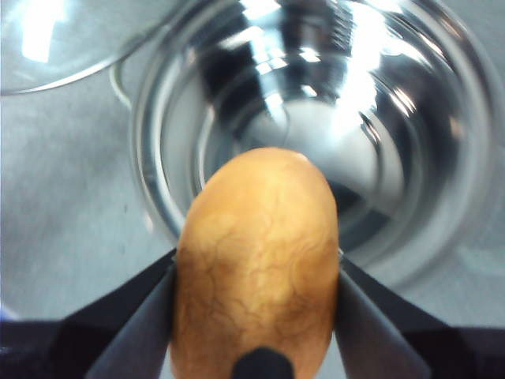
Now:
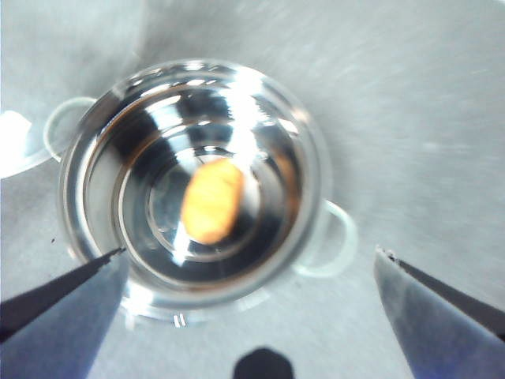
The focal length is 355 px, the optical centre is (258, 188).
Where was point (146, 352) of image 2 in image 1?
hidden
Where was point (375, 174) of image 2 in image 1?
out of view
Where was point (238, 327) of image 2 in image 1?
hidden
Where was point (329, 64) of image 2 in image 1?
out of view
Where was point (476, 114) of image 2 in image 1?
out of view
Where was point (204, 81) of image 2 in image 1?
out of view
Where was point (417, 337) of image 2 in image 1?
on the gripper
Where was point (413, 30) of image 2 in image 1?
out of view
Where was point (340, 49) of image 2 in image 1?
out of view
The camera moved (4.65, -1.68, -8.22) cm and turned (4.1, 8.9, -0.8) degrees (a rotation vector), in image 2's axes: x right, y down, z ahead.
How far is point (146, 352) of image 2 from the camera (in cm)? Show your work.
Match in image 1: hidden, so can't triangulate
Depth ≈ 40.3 cm
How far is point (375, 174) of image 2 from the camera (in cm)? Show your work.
Match in image 1: out of view, so can't triangulate
Depth ≈ 46.3 cm
